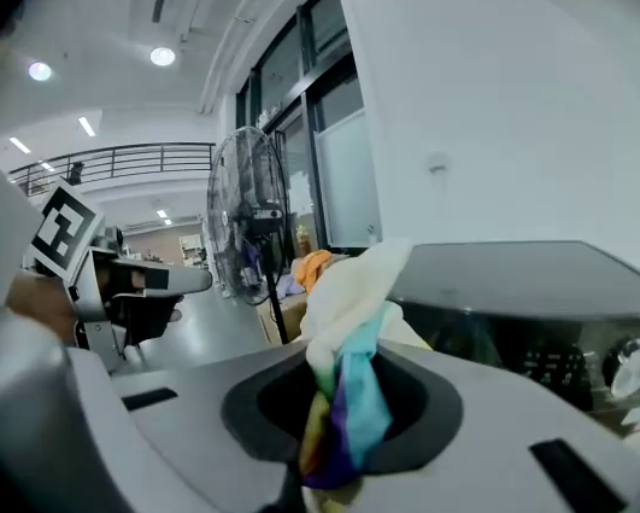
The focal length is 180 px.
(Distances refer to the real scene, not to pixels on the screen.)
measured distance the spot at pixel 209,147 to the spot at pixel 480,318: 624 cm
the spot at pixel 394,204 depth from viewpoint: 96 cm
depth reading for the spot at pixel 351,123: 145 cm
